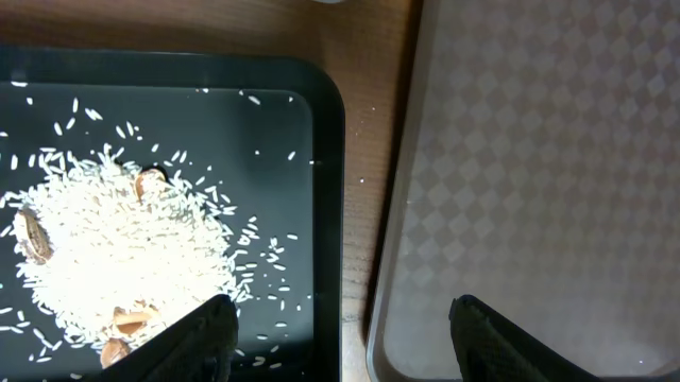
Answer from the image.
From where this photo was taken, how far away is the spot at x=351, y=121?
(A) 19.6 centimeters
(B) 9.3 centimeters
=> (A) 19.6 centimeters
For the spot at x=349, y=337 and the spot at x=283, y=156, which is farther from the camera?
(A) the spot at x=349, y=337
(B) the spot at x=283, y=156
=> (A) the spot at x=349, y=337
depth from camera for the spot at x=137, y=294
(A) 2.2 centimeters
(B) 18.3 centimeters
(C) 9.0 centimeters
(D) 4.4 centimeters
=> (B) 18.3 centimeters
